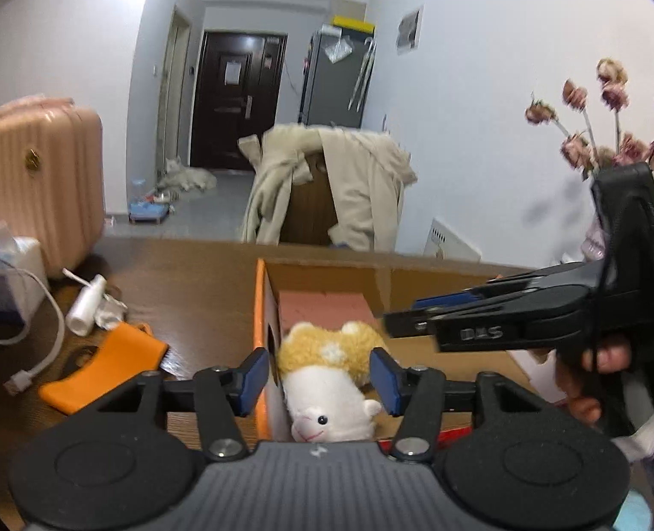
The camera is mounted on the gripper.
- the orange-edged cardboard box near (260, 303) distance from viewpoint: 27 centimetres
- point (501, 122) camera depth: 102 centimetres
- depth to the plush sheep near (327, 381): 23 centimetres
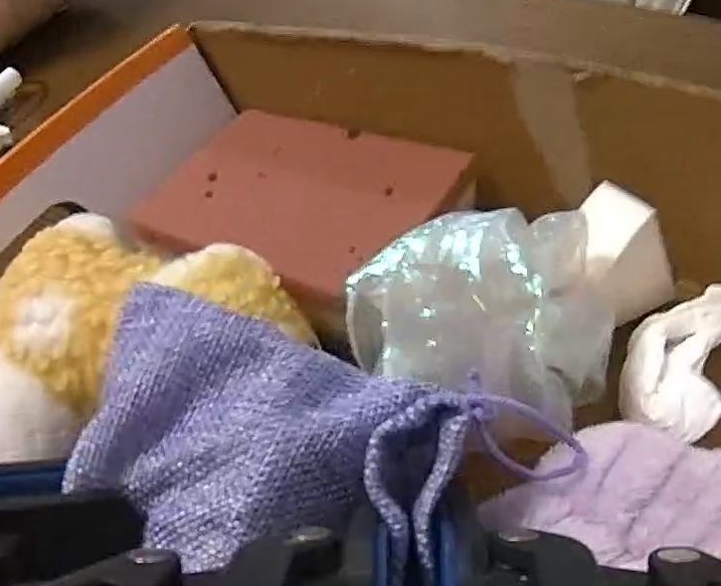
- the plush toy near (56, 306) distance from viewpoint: 19 centimetres
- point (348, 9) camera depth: 41 centimetres
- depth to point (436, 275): 16 centimetres
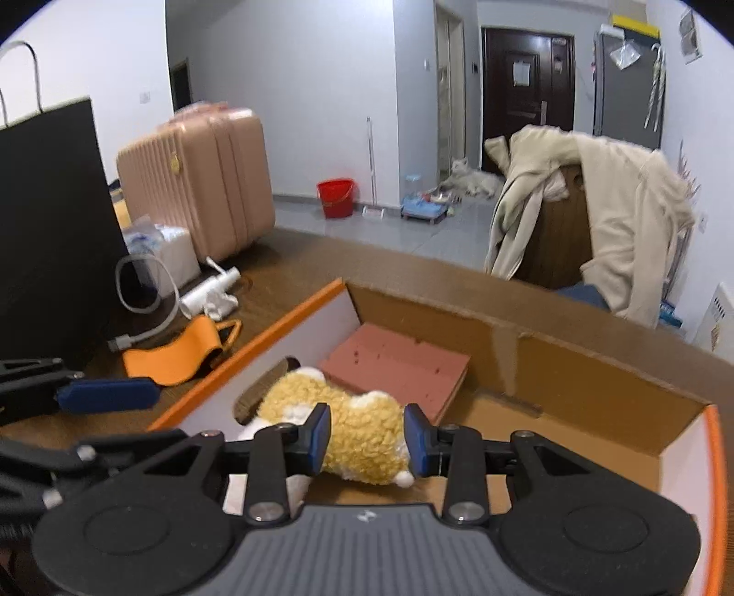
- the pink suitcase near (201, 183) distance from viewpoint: 40 centimetres
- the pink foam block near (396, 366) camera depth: 26 centimetres
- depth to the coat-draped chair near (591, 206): 68 centimetres
